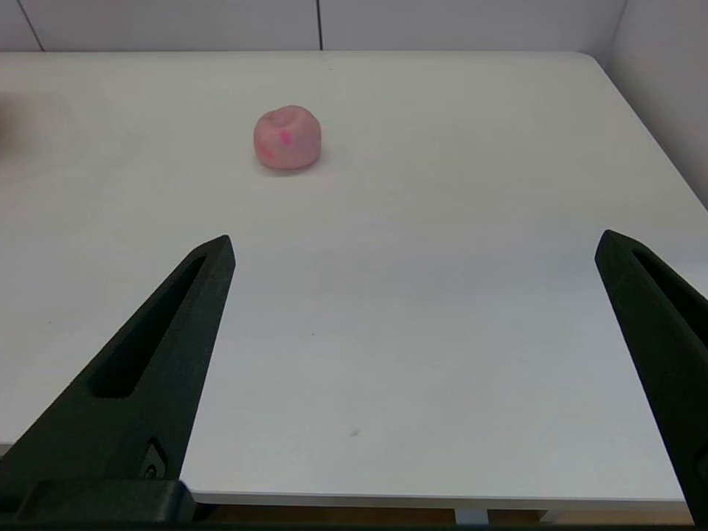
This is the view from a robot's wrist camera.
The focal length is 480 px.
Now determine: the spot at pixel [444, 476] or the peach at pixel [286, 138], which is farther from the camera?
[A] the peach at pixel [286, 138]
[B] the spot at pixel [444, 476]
[A]
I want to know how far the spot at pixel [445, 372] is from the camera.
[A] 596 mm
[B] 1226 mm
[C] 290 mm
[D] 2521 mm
[C]
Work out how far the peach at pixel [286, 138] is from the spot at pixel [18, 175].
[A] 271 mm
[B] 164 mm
[A]
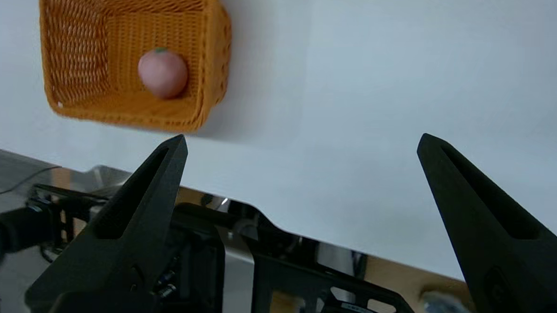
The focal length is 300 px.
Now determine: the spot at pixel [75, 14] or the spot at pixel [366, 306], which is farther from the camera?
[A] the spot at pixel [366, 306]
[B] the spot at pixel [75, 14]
[B]
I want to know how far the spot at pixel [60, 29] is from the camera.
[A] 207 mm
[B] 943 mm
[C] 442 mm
[C]
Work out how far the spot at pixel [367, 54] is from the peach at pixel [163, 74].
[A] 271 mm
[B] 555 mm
[A]
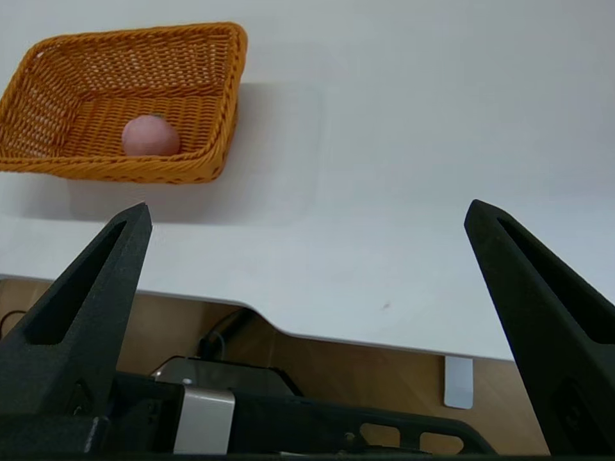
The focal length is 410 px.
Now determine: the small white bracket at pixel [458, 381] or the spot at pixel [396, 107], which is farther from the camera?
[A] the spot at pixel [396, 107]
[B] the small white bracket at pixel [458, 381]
[B]
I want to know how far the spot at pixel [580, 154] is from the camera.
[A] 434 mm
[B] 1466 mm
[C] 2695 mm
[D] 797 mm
[A]
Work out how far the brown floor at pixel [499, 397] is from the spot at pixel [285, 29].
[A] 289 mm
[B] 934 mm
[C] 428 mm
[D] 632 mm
[B]
